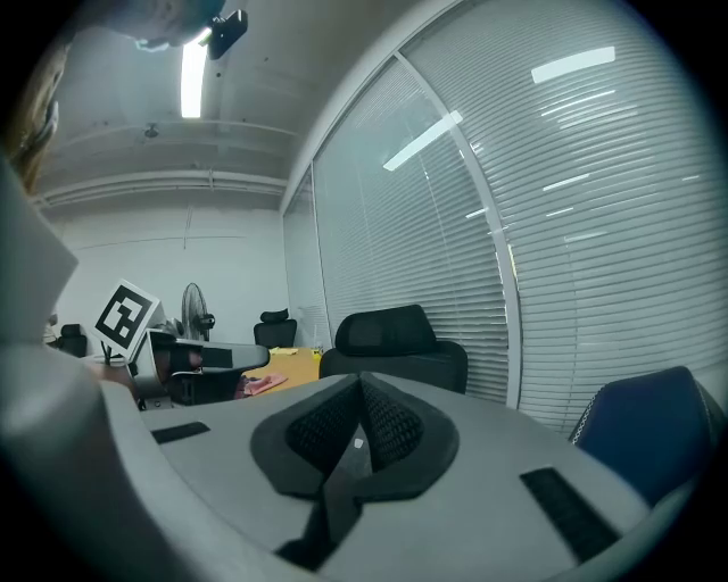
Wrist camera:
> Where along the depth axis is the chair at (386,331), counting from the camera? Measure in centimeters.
Approximately 59.1 cm.
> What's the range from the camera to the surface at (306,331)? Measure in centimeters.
The surface at (306,331) sits about 164.1 cm away.
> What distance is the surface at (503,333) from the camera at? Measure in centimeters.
That's 40.6 cm.
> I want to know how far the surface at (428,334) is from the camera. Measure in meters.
Roughly 0.503 m from the viewpoint.
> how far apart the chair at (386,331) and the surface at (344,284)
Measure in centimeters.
approx 51.7 cm
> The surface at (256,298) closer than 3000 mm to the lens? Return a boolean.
True
